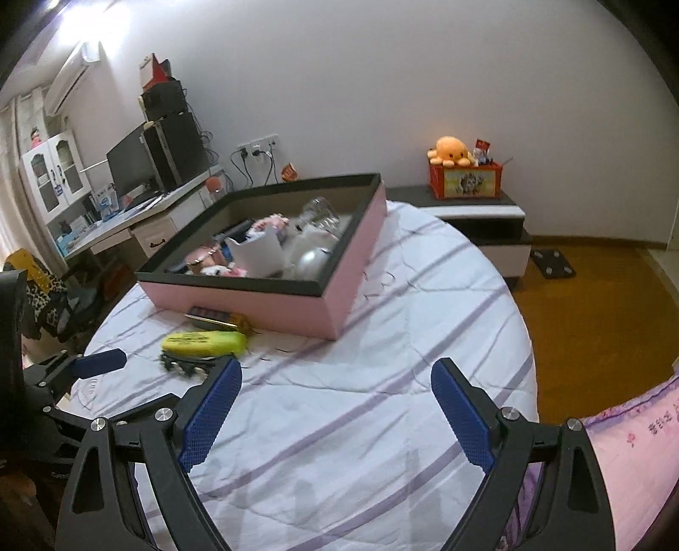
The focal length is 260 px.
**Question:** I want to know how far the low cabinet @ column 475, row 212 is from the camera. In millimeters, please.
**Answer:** 919 mm

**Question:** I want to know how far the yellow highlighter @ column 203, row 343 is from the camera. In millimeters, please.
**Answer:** 214 mm

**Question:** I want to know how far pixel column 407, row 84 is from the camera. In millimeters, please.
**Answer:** 893 mm

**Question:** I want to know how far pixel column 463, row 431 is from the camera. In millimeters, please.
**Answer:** 75 mm

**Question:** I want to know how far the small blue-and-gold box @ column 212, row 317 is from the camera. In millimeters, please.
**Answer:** 232 mm

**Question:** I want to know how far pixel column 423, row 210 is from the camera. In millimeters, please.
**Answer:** 1002 mm

